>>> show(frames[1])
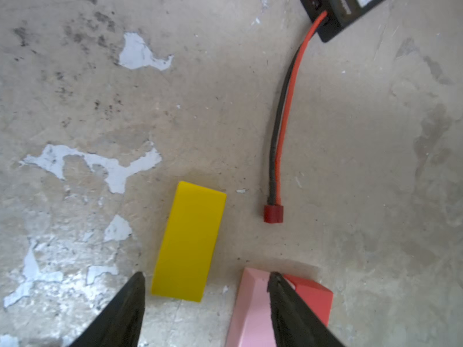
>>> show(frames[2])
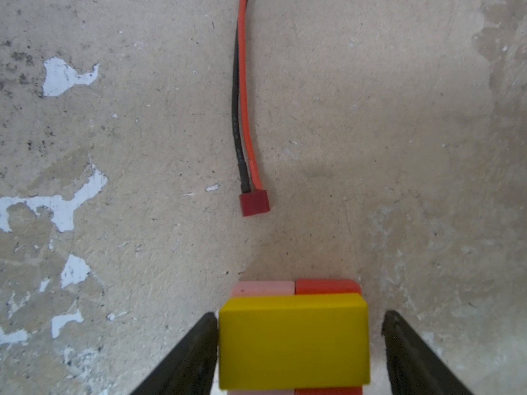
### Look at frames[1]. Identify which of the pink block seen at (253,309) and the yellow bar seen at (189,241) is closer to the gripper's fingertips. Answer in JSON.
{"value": "yellow bar"}

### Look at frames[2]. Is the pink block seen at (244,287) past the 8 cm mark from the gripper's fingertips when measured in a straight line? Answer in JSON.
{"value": false}

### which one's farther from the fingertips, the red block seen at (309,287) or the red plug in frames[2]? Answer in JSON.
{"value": "red plug"}

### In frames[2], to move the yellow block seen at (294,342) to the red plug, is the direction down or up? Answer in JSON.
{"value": "up"}

